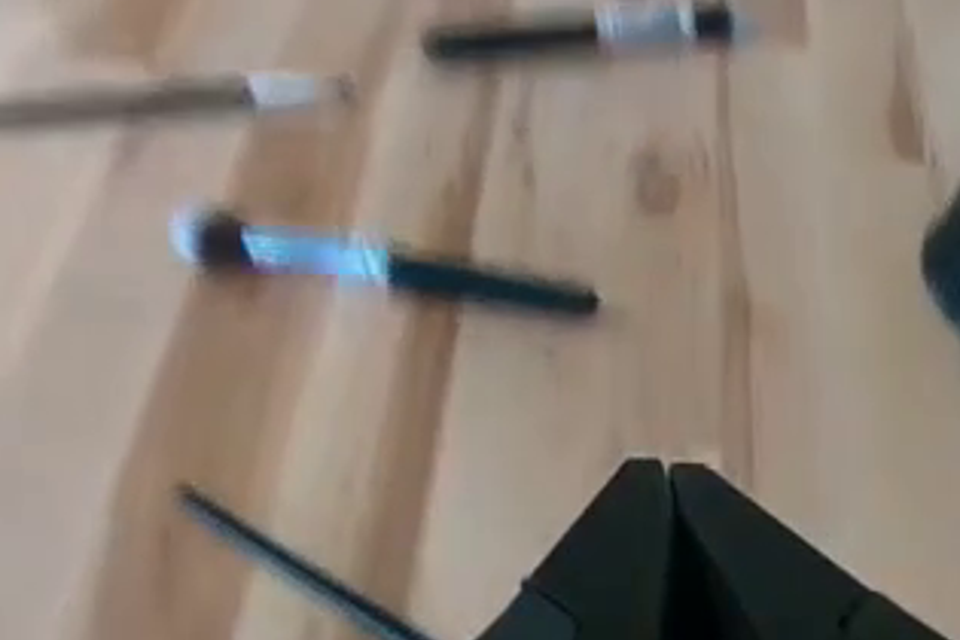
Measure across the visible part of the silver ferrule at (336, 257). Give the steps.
True span ≈ 4.9 cm
Edges: (244, 244), (388, 265)
Span in pixels = sqrt((388 - 244)^2 + (265 - 244)^2) = 146 px
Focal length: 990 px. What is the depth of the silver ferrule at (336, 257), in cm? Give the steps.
Distance from the camera = focal length * true span / span in pixels = 990 * 4.9 / 146 = 33.2 cm
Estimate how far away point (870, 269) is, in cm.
36.5
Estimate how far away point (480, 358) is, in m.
0.320
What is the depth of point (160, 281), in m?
0.320
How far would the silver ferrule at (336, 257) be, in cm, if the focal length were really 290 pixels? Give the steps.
Distance from the camera = focal length * true span / span in pixels = 290 * 4.9 / 146 = 9.7 cm
